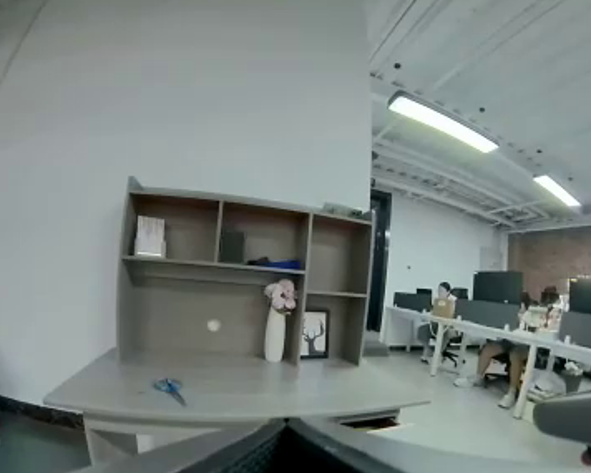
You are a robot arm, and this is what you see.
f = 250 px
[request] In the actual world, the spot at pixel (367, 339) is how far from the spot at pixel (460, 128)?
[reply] about 3.07 metres
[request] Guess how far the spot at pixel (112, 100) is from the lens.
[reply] about 0.94 metres
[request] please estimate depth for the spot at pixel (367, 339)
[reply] about 3.65 metres
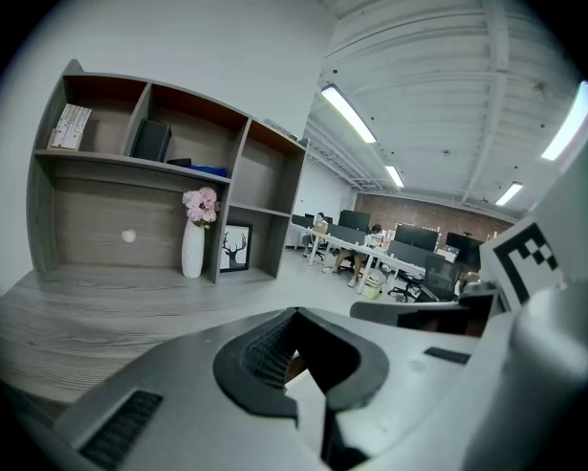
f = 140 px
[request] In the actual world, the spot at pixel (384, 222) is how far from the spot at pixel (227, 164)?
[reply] about 5.25 metres
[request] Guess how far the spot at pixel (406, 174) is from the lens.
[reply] about 3.20 metres
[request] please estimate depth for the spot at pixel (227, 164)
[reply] about 0.45 metres
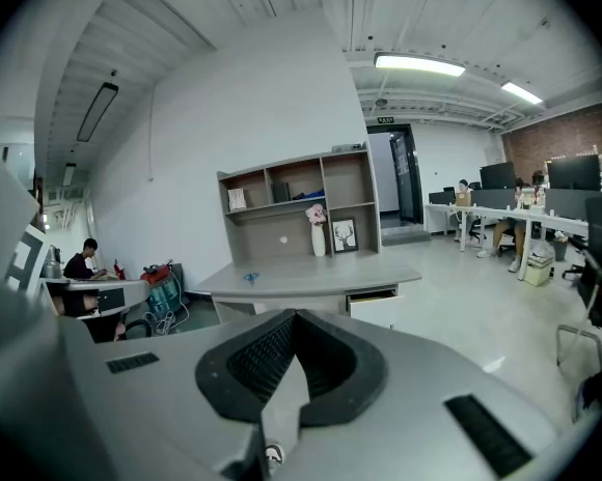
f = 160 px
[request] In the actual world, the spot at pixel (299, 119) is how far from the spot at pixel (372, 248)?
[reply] about 0.93 metres
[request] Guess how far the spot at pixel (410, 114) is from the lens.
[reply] about 2.40 metres
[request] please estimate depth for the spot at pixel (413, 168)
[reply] about 2.98 metres
